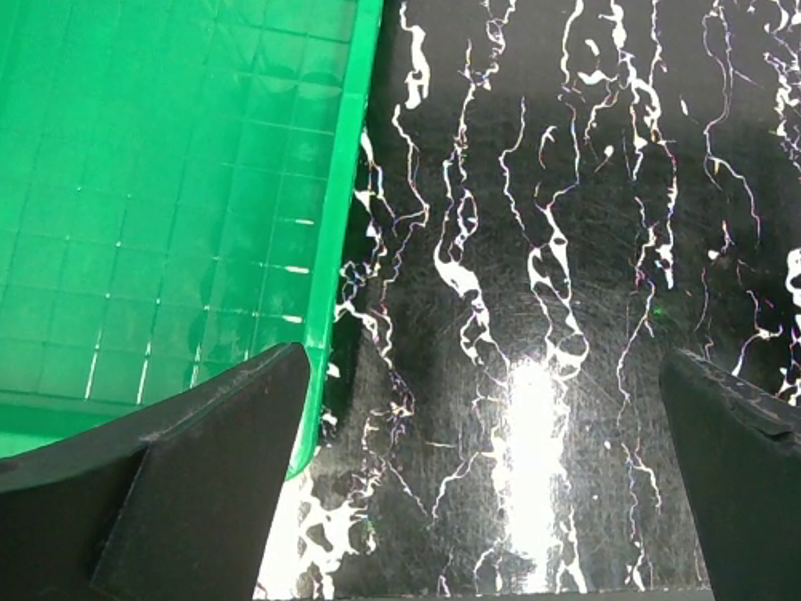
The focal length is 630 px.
need to line the fingers up with the green tray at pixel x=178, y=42, which way, left or right? Tell me briefly. Left, I think.
Looking down the gripper's axis, how far ahead of the tips is the green tray? Tell me briefly. 25.1 cm from the fingertips.
